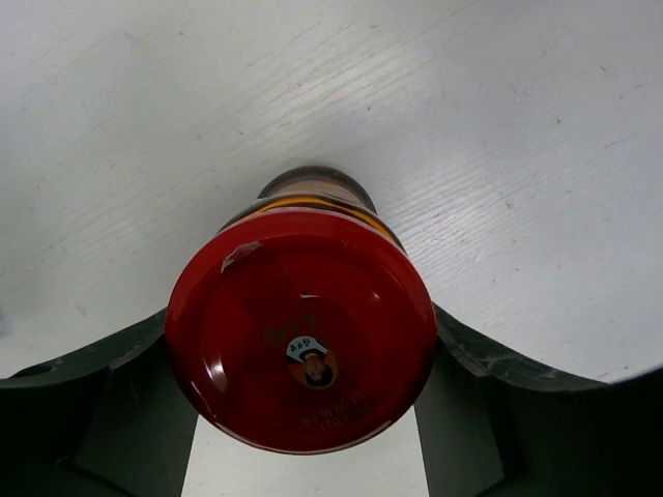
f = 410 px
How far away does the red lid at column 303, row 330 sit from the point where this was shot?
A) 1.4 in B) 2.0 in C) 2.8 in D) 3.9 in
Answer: D) 3.9 in
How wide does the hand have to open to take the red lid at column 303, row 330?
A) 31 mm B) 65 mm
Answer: B) 65 mm
